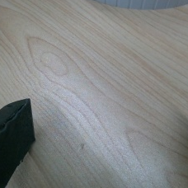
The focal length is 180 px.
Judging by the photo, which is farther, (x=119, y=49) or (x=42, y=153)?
(x=119, y=49)

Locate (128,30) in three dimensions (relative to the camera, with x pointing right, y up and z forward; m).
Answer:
(0.026, 0.048, 0.135)

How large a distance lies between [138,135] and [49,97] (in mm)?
56

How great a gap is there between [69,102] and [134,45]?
62mm

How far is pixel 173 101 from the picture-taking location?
0.105 meters

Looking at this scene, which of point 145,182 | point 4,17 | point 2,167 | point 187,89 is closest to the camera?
point 2,167

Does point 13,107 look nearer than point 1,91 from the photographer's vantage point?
Yes

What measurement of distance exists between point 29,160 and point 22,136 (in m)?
0.021

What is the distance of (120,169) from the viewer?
88mm

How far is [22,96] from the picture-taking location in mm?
108

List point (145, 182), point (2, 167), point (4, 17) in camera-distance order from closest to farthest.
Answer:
point (2, 167), point (145, 182), point (4, 17)

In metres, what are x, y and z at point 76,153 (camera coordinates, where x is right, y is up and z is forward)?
(-0.009, -0.030, 0.092)

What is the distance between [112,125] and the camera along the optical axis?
0.325ft

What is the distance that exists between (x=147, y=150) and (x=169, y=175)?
1.5 centimetres

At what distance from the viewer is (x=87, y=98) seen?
0.352 ft

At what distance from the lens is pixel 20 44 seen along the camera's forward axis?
0.129 metres

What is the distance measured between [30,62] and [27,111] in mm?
50

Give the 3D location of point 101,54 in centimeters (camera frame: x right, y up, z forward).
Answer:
(0.5, 2.7, 12.3)

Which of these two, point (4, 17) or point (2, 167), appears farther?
point (4, 17)

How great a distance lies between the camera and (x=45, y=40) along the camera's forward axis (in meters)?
0.131

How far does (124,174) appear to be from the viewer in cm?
8.7

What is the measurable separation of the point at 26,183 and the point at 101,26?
0.114 m

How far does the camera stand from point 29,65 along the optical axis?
12.0 centimetres
